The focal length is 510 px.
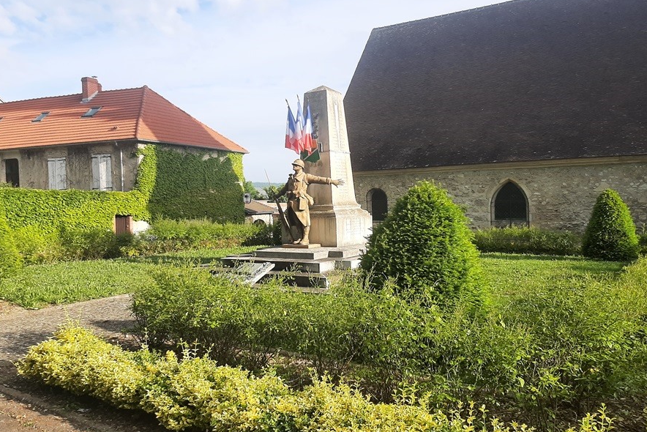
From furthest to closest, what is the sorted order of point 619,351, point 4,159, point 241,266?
point 4,159 > point 241,266 > point 619,351

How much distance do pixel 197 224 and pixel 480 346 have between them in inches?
666

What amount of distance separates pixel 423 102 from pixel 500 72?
10.4 feet

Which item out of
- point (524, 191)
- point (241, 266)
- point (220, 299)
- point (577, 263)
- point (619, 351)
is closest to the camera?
point (619, 351)

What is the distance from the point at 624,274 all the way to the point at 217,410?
19.5 ft

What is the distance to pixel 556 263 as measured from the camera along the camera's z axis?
39.1ft

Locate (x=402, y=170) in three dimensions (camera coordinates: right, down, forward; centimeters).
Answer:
(298, -171, 1944)

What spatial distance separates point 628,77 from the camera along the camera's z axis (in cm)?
1755

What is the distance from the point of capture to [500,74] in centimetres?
2019

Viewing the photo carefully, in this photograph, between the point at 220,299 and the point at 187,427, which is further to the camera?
the point at 220,299

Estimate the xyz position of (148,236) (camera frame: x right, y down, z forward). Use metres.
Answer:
(-6.13, 0.73, 17.99)

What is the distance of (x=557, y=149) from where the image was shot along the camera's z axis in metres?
17.1

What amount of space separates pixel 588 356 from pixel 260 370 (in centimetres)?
268

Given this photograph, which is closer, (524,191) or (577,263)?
(577,263)

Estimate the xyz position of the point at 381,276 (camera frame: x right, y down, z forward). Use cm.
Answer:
(61, 63, 540)

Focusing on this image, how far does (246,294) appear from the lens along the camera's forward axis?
504 cm

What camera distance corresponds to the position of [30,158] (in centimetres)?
2275

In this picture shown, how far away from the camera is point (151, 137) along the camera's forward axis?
70.2 feet

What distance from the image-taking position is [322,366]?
14.4ft

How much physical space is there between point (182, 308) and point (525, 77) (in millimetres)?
18218

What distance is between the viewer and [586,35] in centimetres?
1923

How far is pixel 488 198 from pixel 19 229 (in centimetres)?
1569

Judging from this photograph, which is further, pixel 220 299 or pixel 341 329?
pixel 220 299
